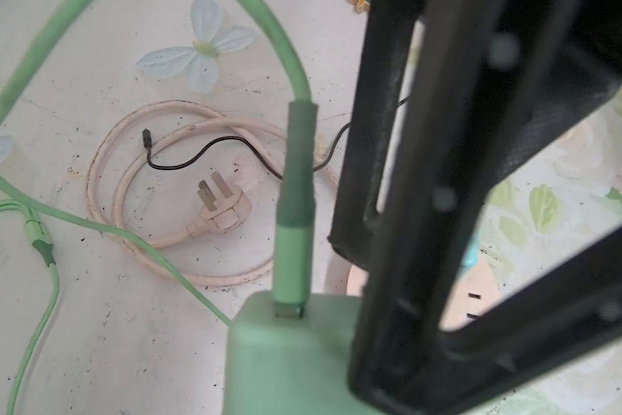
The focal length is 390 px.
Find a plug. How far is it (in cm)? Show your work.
Position in the image: (228, 208)
Endpoints: (203, 203), (247, 215)
Size in pixels = sqrt((247 - 203)^2 + (215 - 203)^2) = 46 px
True size: about 3.3 cm
Distance from the camera = focal length * true size / size in pixels = 390 * 3.3 / 46 = 28.0 cm
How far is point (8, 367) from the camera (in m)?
0.280
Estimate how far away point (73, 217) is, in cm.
31.7
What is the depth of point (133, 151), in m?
0.343
